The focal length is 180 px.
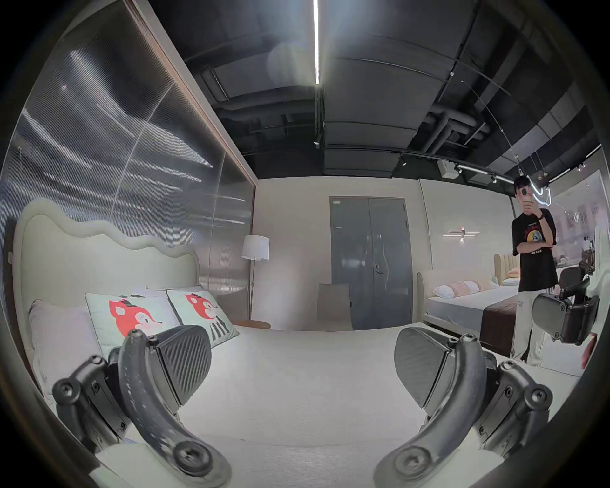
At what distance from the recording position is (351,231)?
298.9cm

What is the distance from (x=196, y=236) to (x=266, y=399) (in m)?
1.553

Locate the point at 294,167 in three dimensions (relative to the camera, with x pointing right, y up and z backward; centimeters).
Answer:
(-20.9, 146.9, -329.7)

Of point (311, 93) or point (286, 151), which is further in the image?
point (286, 151)

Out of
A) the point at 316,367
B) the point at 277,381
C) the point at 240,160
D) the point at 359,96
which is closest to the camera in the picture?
the point at 277,381

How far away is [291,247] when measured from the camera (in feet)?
9.852

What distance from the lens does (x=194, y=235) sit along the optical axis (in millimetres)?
1524

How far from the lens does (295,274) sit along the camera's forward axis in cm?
291.5

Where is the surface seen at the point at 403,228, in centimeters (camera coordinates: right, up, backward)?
(174.3, 26.6, -292.5)

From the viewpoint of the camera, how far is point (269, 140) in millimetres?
3429

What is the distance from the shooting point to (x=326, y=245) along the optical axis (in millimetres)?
2970

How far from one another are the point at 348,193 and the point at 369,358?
2817 millimetres

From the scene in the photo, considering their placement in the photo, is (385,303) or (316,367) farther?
(385,303)

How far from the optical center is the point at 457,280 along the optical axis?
2399 mm

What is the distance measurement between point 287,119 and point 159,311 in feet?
11.412

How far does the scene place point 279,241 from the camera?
3033 millimetres

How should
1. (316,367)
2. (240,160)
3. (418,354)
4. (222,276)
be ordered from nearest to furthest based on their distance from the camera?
1. (418,354)
2. (316,367)
3. (222,276)
4. (240,160)

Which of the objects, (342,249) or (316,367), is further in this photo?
(342,249)

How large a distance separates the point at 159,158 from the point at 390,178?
3545 millimetres

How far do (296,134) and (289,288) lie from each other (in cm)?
299.1

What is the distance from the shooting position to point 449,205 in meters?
2.902

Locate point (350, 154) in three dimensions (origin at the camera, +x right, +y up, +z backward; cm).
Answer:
(71.1, 141.7, -259.1)

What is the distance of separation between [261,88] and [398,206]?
9.582 ft
